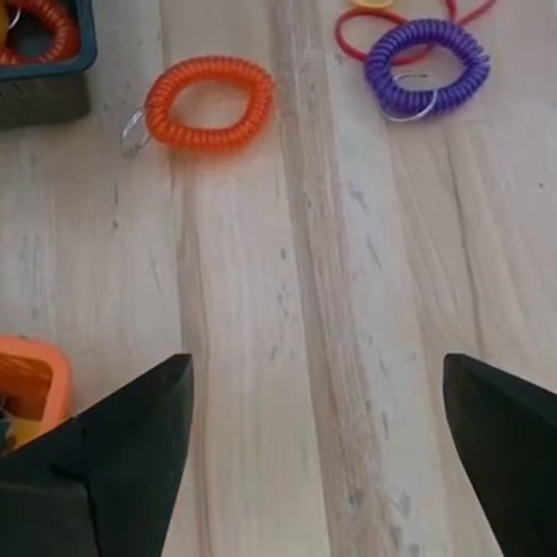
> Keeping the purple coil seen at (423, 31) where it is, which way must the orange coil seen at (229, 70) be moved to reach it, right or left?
right
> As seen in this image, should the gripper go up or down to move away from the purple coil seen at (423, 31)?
down
